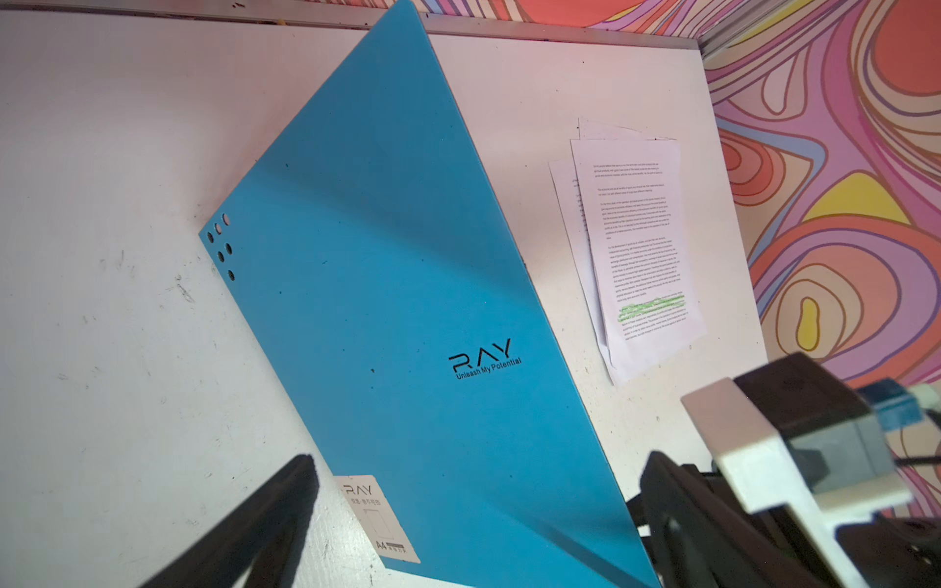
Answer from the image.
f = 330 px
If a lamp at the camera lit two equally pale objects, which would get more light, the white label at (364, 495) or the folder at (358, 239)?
The folder.
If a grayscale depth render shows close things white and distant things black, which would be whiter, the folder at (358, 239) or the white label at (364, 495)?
The folder.
